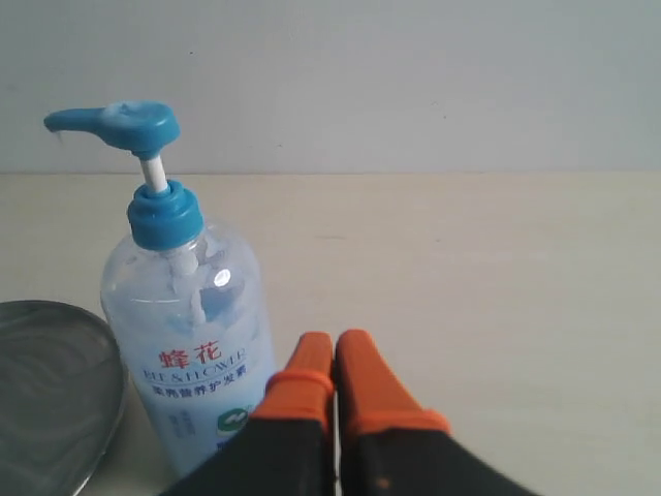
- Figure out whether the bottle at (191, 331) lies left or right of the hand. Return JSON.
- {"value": "left"}
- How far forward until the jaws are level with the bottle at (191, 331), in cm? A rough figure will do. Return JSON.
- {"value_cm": 13}
